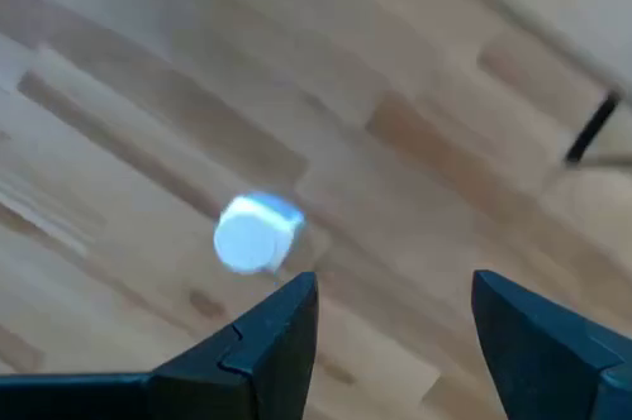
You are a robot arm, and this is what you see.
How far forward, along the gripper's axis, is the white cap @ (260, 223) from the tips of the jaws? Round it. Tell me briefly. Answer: Close to 14 centimeters.
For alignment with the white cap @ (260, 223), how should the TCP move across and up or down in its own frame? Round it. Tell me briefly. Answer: Shift 7 centimeters left and 4 centimeters down.
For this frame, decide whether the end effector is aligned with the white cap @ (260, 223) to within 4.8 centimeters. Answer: No
